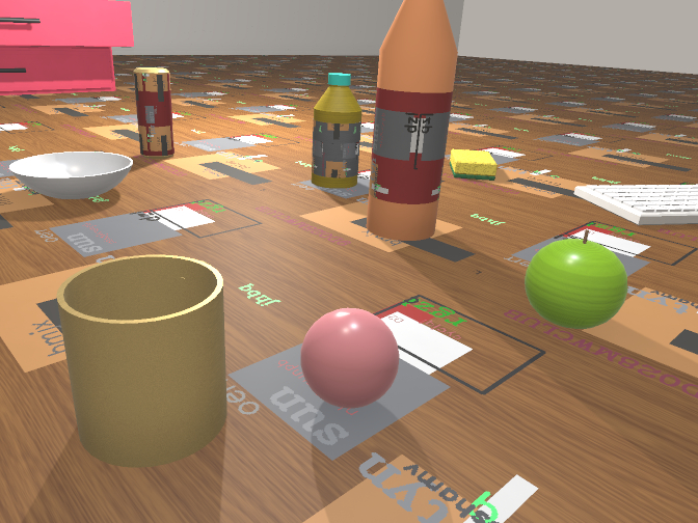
Measured from the camera, the closer of the keyboard seen at (689, 202) and the mug seen at (146, 363) is the mug.
The distance from the keyboard seen at (689, 202) to the bowl seen at (70, 169) is 80.0 centimetres.
Along the camera's viewing axis, the bowl seen at (70, 169) is 71.5 centimetres out.
Measured from the camera, pixel (576, 216) is 70.4 centimetres away.
The distance separating the ball seen at (349, 358) and the mug seen at (146, 363) is roughly 10.2 centimetres.
Checking pixel (319, 106) against pixel (156, 396), the farther from the camera turns out to be pixel (319, 106).
